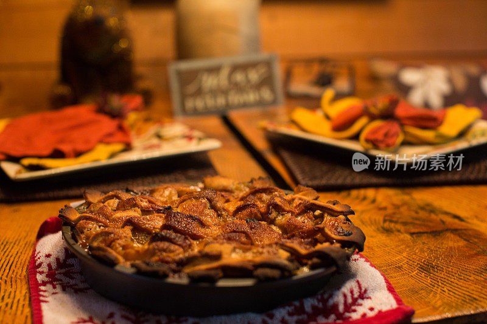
I want to know how far the red napkin at (418, 116) is from the camera. The red napkin at (418, 116) sits about 88.1 cm away.
I want to know how far the black pie dish is from the camera. The black pie dish sits about 55.1 cm away.
I want to know how far the baked pie at (215, 229) is from the camera. The baked pie at (215, 229) sits about 61.4 cm away.
I want to know how far the yellow napkin at (81, 158) is from the camera. The yellow napkin at (81, 158) sits about 82.2 cm away.
Tell me how long the baked pie at (215, 229) is, end to end. Estimated 26.9 cm.
